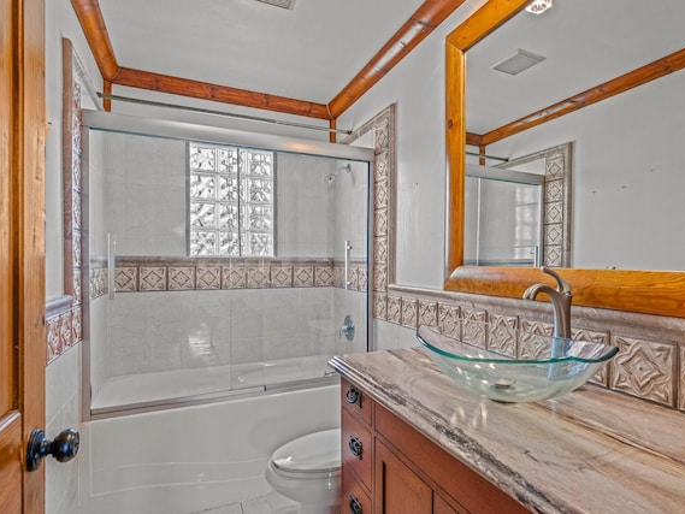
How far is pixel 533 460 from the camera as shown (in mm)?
666

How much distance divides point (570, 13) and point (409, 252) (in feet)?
3.79

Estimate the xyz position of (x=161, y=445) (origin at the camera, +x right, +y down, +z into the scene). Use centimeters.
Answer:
(-90, 95, 192)

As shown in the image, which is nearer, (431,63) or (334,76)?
(431,63)

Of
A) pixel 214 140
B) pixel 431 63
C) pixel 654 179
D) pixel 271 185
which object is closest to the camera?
pixel 654 179

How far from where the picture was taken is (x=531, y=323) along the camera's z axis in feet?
4.05

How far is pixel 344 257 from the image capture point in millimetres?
2671

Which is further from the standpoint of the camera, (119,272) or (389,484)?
(119,272)

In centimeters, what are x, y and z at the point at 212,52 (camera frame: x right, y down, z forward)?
(-74, -117, 219)

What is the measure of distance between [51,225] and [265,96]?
5.74 feet

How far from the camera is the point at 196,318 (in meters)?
2.51

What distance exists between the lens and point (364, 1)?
5.62 feet

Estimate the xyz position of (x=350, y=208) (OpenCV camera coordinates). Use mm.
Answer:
(61, -332, 2597)

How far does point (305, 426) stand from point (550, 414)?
163cm

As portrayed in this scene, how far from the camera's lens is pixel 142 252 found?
2.39 metres

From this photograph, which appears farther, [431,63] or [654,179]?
[431,63]

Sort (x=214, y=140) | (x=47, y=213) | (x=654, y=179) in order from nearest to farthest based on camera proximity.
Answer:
1. (x=654, y=179)
2. (x=47, y=213)
3. (x=214, y=140)

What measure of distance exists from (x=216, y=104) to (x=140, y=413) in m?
1.99

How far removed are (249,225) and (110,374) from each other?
119 centimetres

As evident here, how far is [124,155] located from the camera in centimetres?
215

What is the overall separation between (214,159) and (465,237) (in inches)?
63.4

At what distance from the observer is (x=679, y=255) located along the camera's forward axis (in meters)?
0.87

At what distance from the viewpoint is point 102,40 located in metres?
2.01
